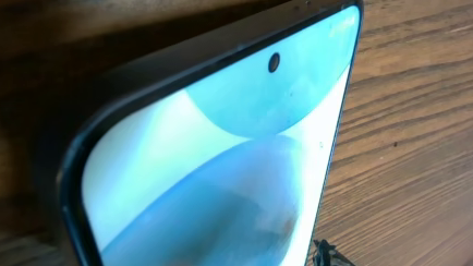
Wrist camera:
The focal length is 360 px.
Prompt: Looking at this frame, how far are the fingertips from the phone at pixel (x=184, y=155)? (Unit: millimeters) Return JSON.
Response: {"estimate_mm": 47}

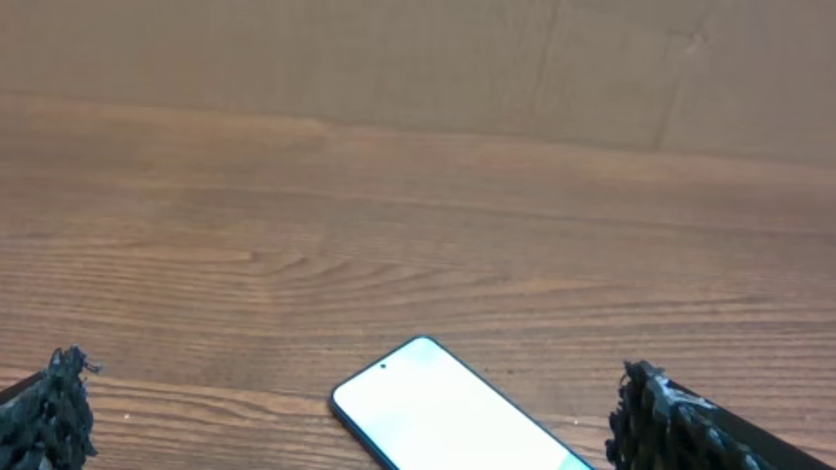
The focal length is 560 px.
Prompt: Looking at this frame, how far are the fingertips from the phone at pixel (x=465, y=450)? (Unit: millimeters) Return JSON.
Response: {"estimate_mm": 206}

